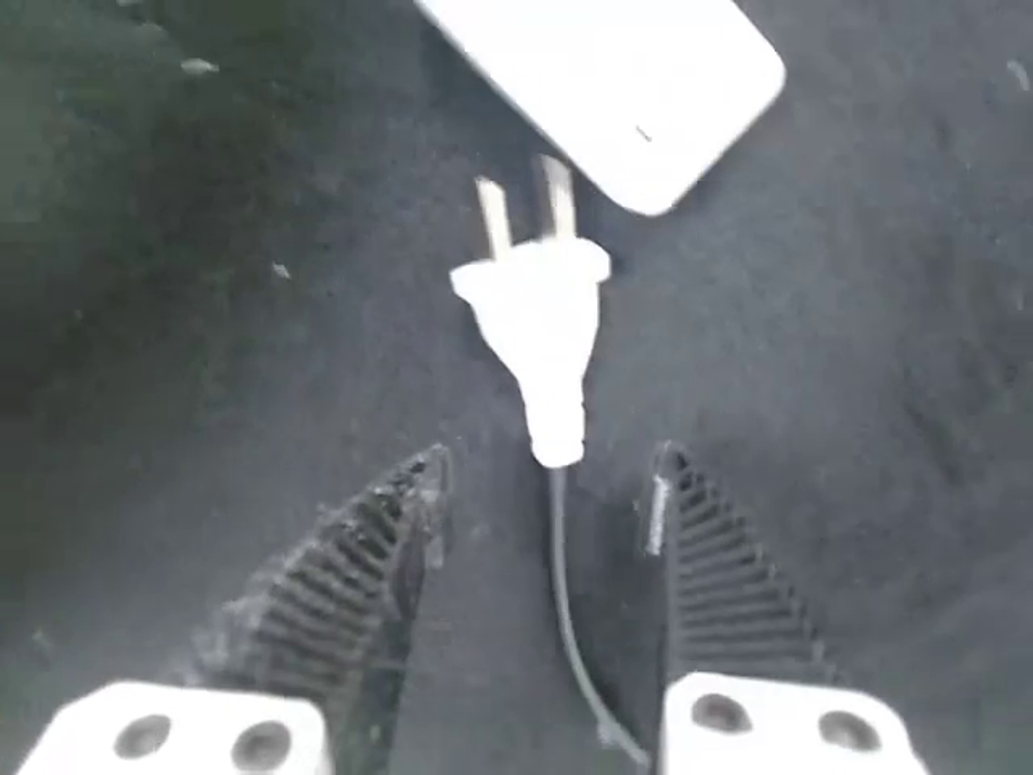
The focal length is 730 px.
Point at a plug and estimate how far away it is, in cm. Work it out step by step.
Location: (541, 315)
Endpoints: (486, 340), (600, 285)
Apparent span = sqrt((600 - 486)^2 + (340 - 285)^2) = 127 px
Real span ≈ 2.2 cm
Distance from the camera = focal length * real span / apparent span = 730 * 2.2 / 127 = 12.6 cm
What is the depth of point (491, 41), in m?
0.104
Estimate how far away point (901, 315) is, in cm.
13.2
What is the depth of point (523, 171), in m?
0.125
